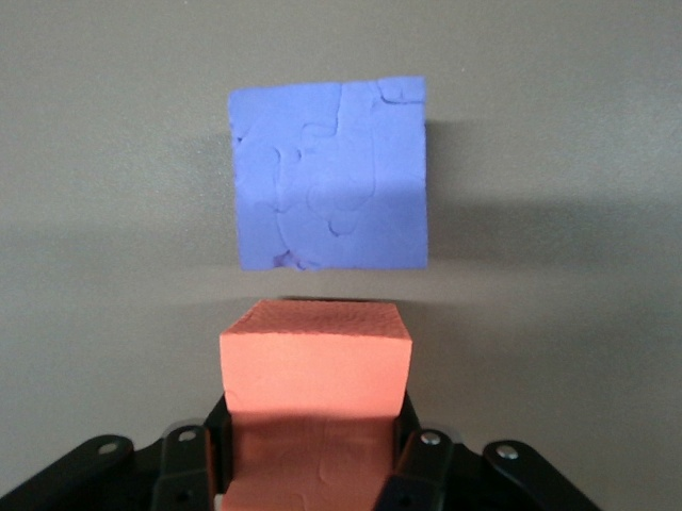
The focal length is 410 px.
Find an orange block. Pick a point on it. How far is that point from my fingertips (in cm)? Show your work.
Where the fingertips would meet: at (318, 416), depth ≈ 16.4 cm
Orange block: at (315, 369), depth ≈ 12.3 cm
Forward = object depth - fingertip depth = 12.3 - 16.4 = -4.1 cm
Right of the fingertips ≈ 0.2 cm
Down from the fingertips ≈ -3.0 cm
Total distance = √(forward² + right² + down²) = √((-4.1)² + 0.2² + (-3.0)²) = 5.1 cm
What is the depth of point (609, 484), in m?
0.19
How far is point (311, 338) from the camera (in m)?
0.12
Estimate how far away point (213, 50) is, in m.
0.18
